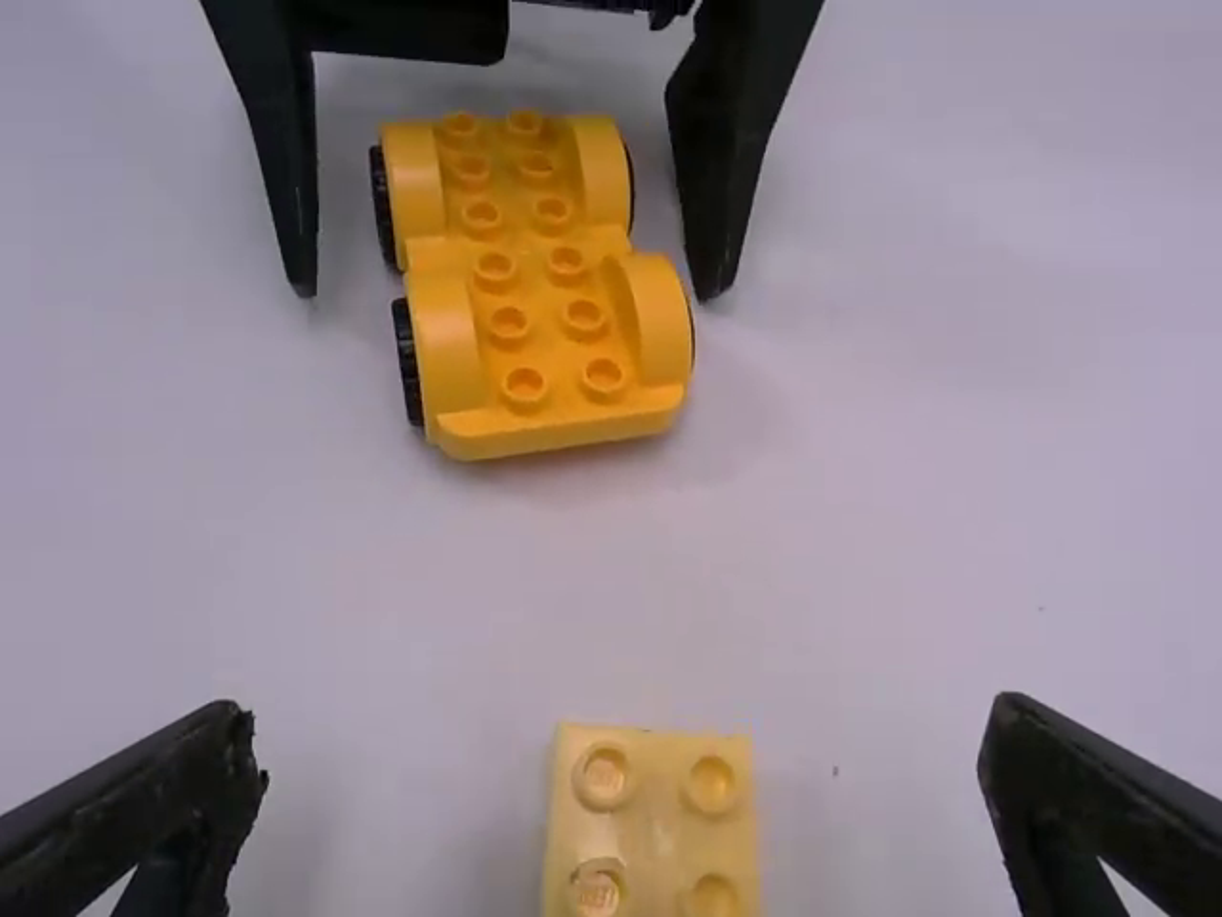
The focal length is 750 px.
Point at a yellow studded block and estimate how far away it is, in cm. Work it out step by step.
Pixel: (652, 830)
Endpoints: (550, 820), (755, 820)
Span in pixels = 755 − 550 = 205 px
Actual span ≈ 3.1 cm
Distance = focal length × actual span ÷ span in pixels = 750 × 3.1 ÷ 205 = 11.3 cm
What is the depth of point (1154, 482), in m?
0.188
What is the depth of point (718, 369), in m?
0.186
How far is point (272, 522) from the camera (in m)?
0.148
